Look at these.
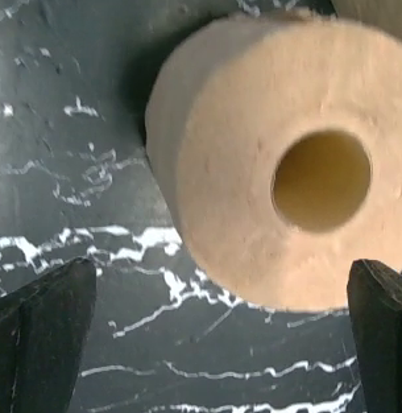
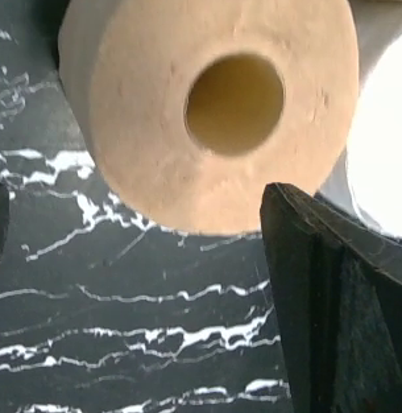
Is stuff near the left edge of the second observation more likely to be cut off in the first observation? no
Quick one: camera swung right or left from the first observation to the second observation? right
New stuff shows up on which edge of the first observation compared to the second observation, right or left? left
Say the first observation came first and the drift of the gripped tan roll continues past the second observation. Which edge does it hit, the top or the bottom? the top
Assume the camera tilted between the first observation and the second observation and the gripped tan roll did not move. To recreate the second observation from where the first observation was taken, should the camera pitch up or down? down
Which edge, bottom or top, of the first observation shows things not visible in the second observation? top
